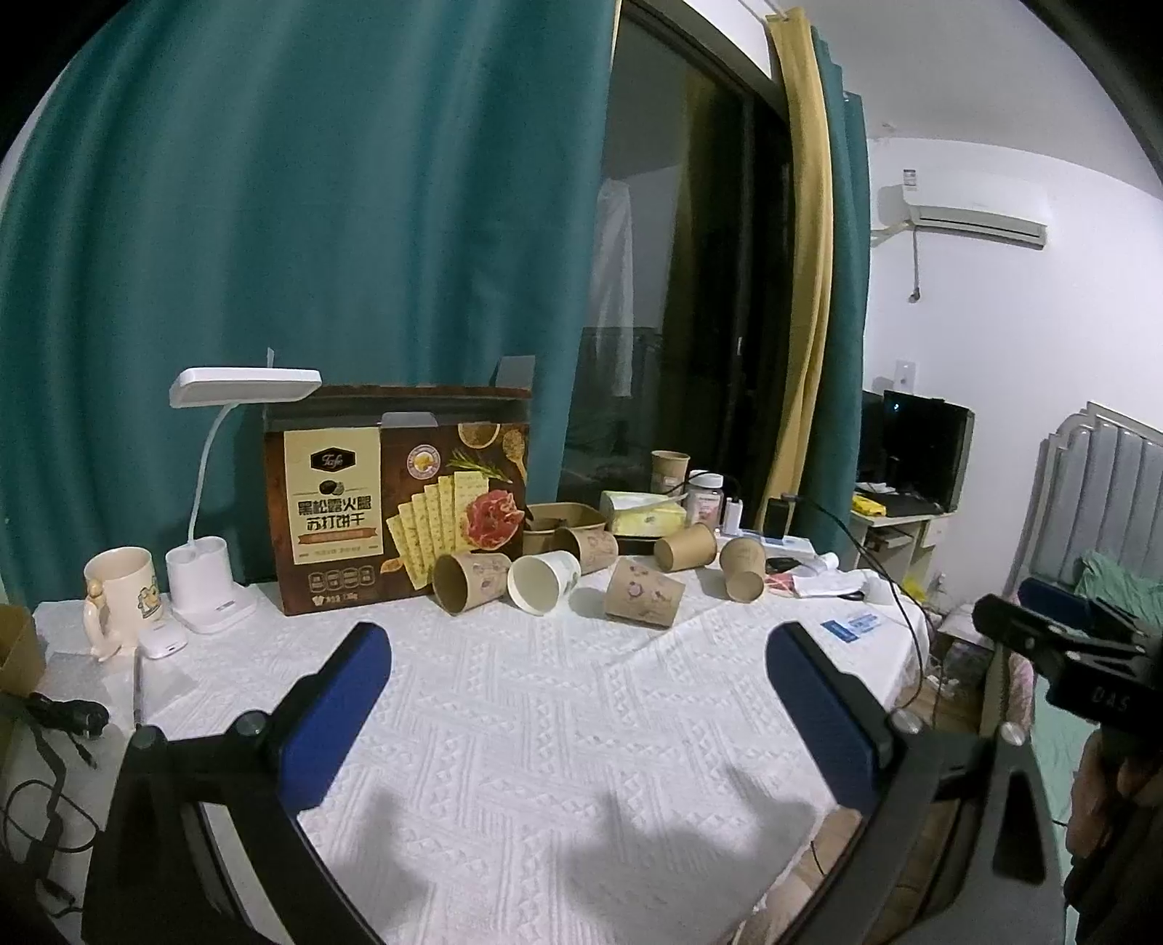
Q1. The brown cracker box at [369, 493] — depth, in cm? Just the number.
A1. 47.0

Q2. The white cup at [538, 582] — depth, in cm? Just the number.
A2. 53.7

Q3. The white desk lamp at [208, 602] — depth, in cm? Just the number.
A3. 37.7

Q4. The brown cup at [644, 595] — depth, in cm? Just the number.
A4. 50.9

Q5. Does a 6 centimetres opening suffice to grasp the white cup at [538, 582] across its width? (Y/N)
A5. N

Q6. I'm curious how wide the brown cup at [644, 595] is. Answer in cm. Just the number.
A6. 8.5

